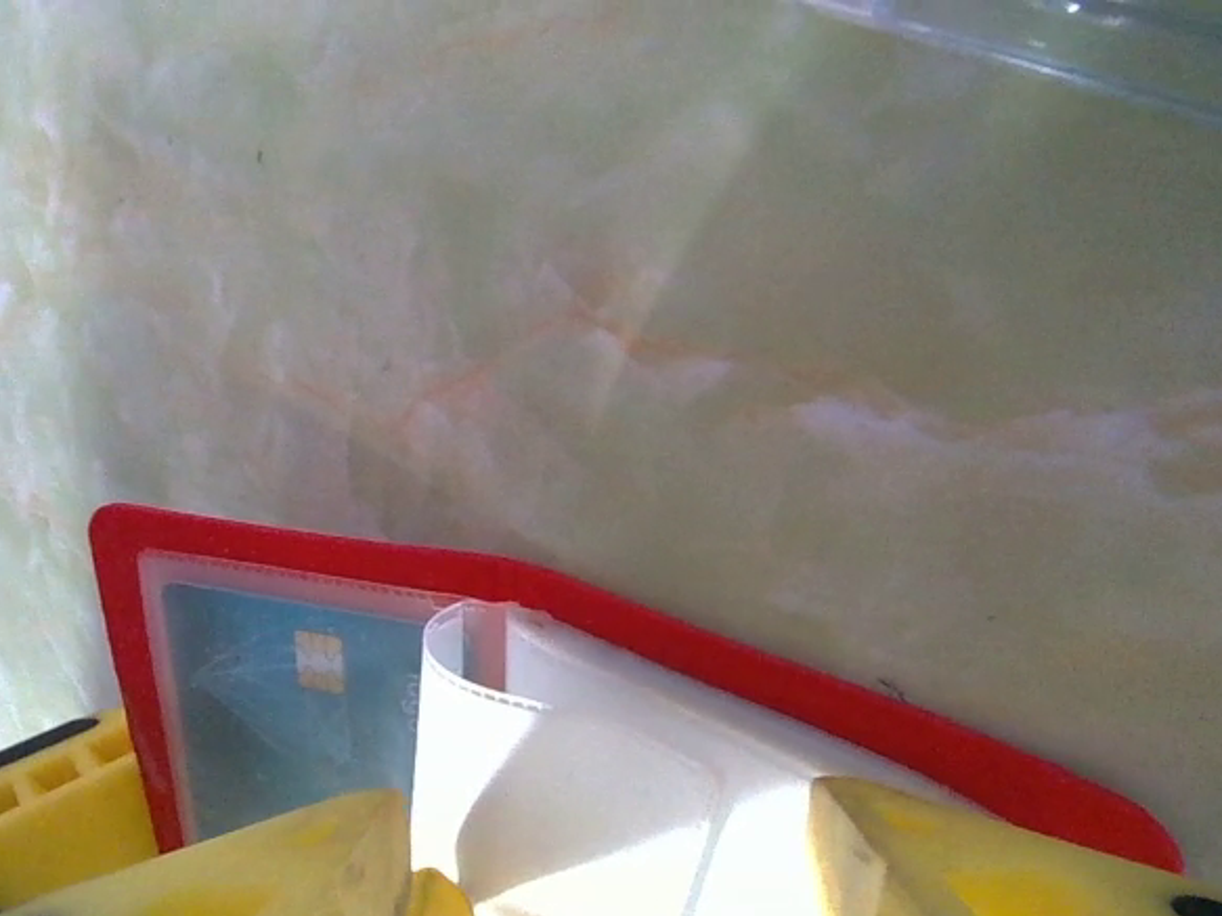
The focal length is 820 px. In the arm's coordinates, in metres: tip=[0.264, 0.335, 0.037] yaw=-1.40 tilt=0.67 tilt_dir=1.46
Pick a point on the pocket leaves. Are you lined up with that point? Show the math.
Pocket leaves: pixel (587, 776)
Where the gripper would land if lowered straight down: (678, 764)
Error right in the picture ~ -0.013 m
Error up in the picture ~ -0.006 m
Picture right, in the arm's axes = (cos(yaw), sin(yaw)) = (cos(-1.40), sin(-1.40)) = (0.170, -0.985)
Picture up, in the arm's axes = (-sin(yaw), cos(yaw)) = (0.985, 0.170)
Move = error right * picture right + error up * picture up = -0.013 * (0.170, -0.985) + (-0.006) * (0.985, 0.170) = (-0.008, 0.012) m
Goal = tip + move = (0.264, 0.335) + (-0.008, 0.012) = (0.256, 0.347) m
Distance to move = sqrt((-0.008)**2 + 0.012**2) = 0.014 m
Lined up (within 0.02 m)? 0.014 < 0.02, so yes
